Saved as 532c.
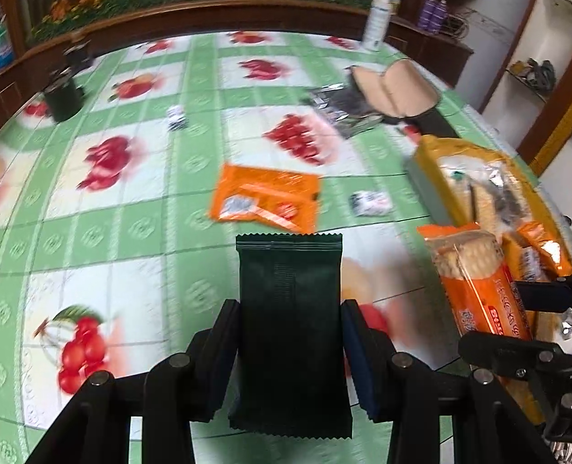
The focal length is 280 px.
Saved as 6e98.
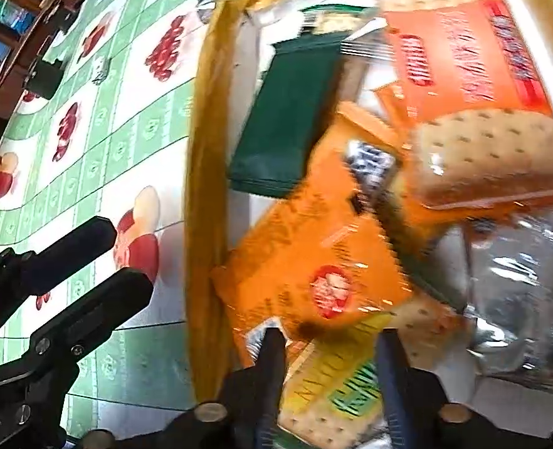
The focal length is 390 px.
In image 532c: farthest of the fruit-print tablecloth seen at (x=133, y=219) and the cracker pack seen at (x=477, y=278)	The fruit-print tablecloth
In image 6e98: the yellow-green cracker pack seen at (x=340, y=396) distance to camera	14.3 centimeters
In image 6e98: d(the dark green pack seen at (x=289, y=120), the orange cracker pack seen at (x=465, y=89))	9.0 centimeters
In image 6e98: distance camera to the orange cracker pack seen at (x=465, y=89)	11.8 centimeters
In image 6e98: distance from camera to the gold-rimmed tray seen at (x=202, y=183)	20.2 centimeters
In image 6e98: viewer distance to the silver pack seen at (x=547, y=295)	11.0 centimeters
